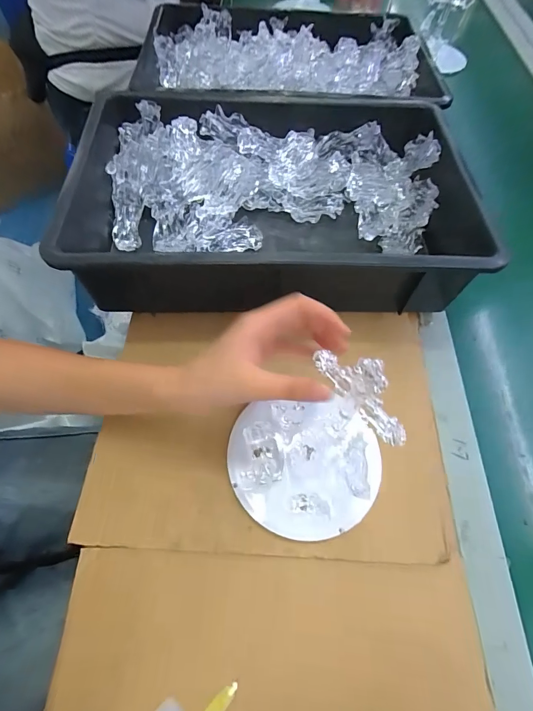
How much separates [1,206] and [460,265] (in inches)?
65.58

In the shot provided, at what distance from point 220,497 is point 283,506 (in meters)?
0.05

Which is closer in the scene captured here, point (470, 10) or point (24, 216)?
point (470, 10)

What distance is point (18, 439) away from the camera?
1.371 feet

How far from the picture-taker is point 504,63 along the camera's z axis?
65.5 centimetres

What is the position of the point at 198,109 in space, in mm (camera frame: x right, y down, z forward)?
(-79, -290, 427)

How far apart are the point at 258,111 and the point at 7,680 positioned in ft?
2.04

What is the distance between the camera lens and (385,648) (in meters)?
0.28

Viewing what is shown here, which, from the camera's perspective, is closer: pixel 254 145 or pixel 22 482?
pixel 22 482

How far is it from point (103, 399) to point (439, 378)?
316 millimetres

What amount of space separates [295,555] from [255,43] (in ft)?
2.03

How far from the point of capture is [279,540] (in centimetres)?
28.9

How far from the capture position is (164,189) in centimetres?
41.6

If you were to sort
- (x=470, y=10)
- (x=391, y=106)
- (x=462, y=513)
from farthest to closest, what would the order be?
1. (x=470, y=10)
2. (x=391, y=106)
3. (x=462, y=513)

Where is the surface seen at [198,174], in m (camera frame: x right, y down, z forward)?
(-0.077, -0.206, 0.412)

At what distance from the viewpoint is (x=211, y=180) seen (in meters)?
0.41

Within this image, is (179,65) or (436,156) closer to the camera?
(436,156)

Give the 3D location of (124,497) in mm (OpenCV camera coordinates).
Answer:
(-119, 119, 302)

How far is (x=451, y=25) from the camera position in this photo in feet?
2.17

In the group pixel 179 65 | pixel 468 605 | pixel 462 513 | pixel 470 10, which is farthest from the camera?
pixel 470 10

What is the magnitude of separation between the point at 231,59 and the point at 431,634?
2.244 ft

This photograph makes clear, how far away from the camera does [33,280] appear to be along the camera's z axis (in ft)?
3.64

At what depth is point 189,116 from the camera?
42.4 centimetres
